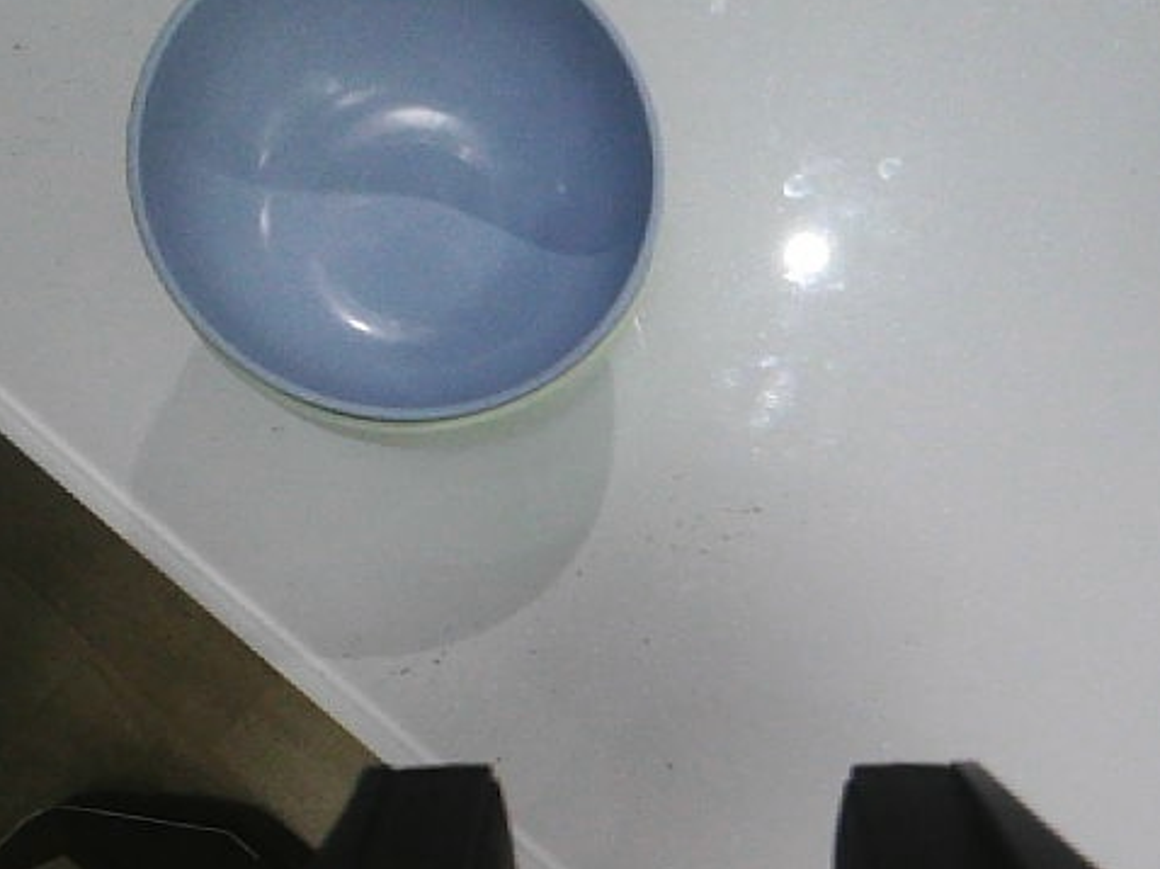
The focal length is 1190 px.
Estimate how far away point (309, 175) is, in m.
0.364
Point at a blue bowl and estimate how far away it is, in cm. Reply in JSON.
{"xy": [396, 188], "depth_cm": 37.4}
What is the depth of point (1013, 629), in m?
0.359
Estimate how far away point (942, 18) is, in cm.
43.1
